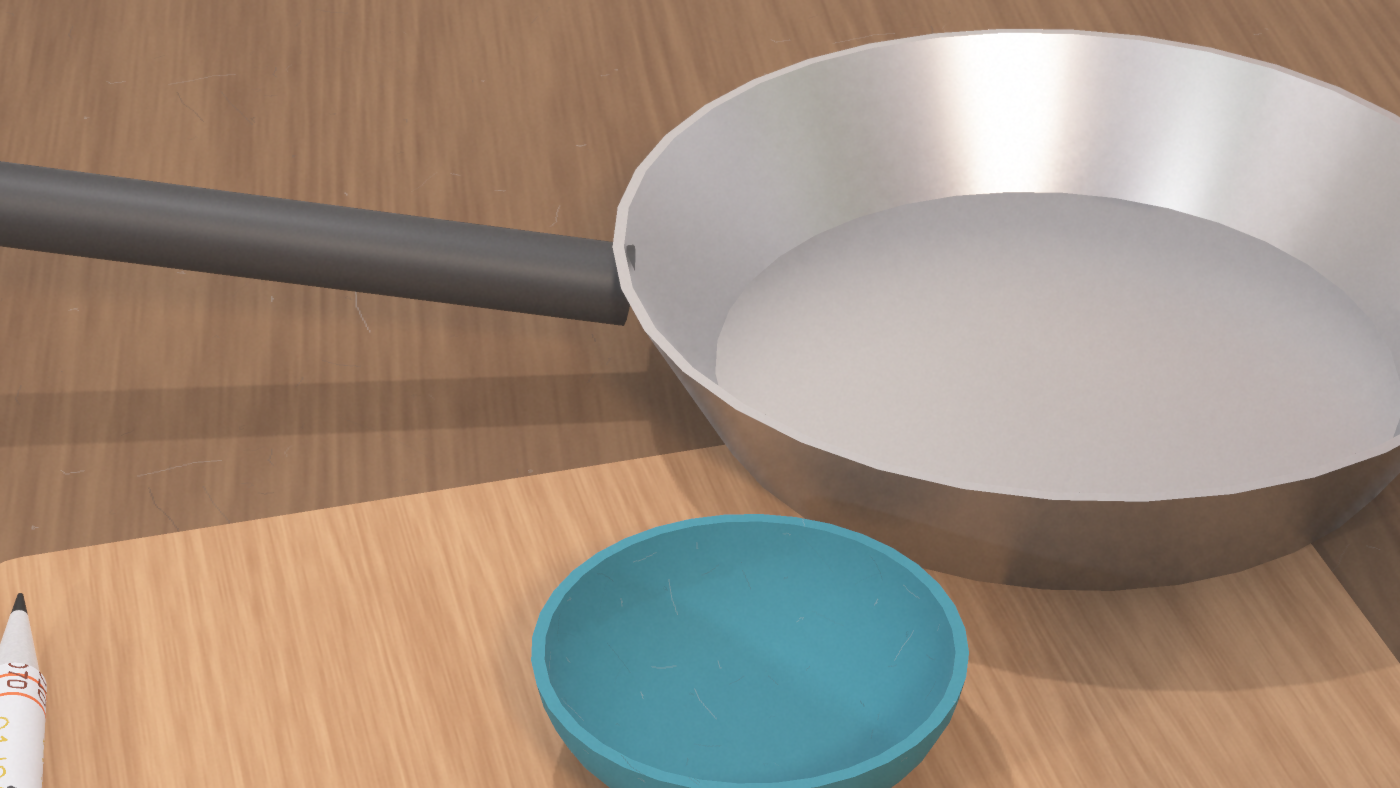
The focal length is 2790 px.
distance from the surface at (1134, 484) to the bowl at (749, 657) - 122 millimetres
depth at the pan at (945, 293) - 792 millimetres
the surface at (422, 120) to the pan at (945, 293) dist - 196 millimetres
